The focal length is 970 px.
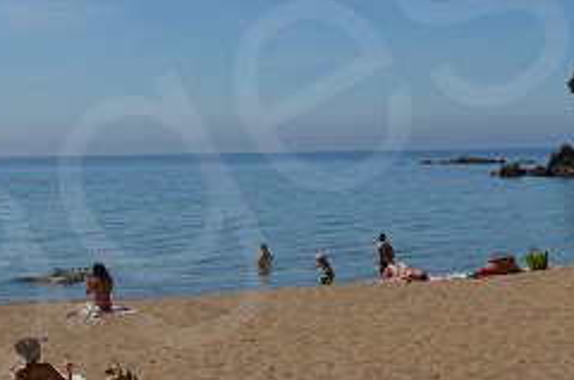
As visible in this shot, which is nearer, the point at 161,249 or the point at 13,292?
the point at 13,292

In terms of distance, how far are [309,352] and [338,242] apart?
1140 inches

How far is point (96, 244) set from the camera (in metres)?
45.2

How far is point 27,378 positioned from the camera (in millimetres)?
11379

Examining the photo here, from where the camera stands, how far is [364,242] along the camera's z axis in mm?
42689

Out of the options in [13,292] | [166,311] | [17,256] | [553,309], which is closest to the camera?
[553,309]

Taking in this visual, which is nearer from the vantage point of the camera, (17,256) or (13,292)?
(13,292)

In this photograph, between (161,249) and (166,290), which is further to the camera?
(161,249)

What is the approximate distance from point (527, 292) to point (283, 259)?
17.8 m

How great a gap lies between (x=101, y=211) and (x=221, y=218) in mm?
15887

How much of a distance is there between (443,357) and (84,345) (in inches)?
243

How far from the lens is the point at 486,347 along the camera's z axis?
13.6 m

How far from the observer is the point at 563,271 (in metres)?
23.9

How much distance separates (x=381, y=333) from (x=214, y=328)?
3492mm

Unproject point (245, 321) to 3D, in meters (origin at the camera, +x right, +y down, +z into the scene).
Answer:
(-0.79, 2.43, 18.03)

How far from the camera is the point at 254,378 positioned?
486 inches

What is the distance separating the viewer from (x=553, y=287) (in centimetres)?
2029

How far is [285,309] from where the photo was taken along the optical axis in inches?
761

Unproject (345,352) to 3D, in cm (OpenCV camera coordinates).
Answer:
(81, 228, 1384)

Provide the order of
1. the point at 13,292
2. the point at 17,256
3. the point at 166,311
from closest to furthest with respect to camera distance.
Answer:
the point at 166,311 < the point at 13,292 < the point at 17,256

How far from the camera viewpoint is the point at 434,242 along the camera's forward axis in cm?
4255

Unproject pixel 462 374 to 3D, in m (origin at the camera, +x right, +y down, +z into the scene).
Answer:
(2.10, 2.21, 11.96)

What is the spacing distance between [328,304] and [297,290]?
4.05 meters
